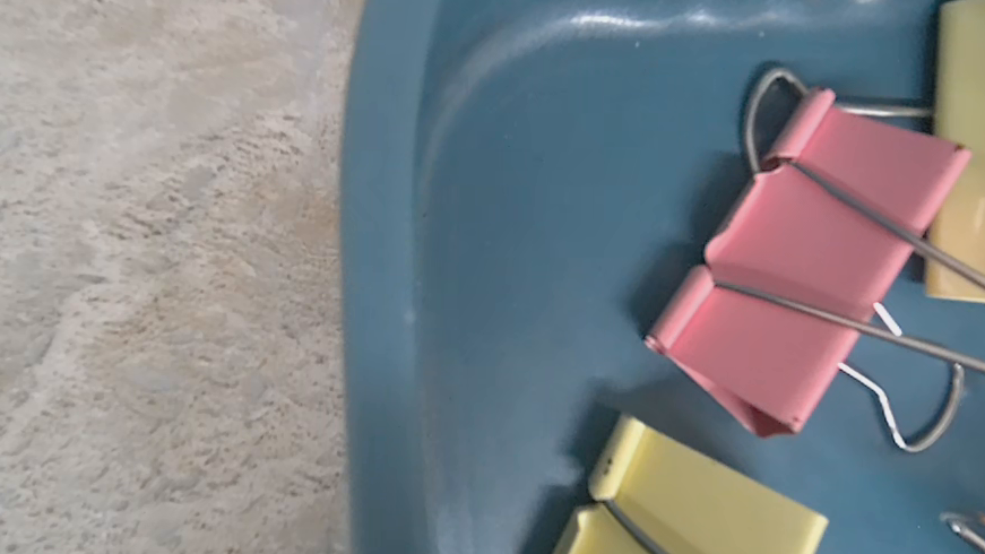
**Question:** how big is the pink clip at column 794, row 248 lengthwise
**Answer:** around 0.050 m

**Question:** distance from camera to the pink clip at column 794, row 248?
**Answer:** Close to 0.123 m.

